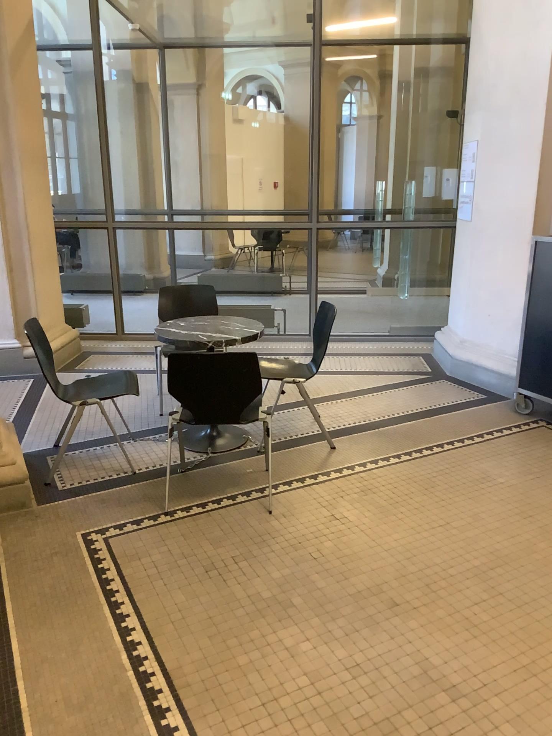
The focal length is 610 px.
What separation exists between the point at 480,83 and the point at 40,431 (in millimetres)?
3803

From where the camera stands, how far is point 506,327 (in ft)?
15.0

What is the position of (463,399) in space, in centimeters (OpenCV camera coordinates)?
(136, 29, 442)

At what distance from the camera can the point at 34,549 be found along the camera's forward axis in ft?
8.67

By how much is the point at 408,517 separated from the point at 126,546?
4.26 ft

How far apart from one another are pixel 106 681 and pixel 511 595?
1497 mm

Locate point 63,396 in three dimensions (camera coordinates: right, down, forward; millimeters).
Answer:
(-1171, 204, 3383)

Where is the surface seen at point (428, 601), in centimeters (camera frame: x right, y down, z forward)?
(58, 91, 231)

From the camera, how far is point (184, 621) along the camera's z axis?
2211 millimetres

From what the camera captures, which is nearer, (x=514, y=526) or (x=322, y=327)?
(x=514, y=526)

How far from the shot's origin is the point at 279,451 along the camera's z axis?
11.8ft

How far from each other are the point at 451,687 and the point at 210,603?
2.92ft

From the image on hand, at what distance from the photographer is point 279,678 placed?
6.43ft

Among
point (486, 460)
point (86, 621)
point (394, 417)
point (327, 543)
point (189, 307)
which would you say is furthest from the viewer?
point (189, 307)

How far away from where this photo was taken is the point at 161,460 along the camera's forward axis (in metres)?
3.49

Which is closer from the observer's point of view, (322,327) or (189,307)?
(322,327)

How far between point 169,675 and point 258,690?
296 millimetres

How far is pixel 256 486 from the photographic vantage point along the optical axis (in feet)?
10.5

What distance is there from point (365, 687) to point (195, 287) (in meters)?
3.16

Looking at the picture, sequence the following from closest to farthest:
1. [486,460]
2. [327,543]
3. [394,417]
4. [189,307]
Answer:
[327,543] < [486,460] < [394,417] < [189,307]

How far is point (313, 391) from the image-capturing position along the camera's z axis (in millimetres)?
4598

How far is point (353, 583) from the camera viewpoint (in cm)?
241
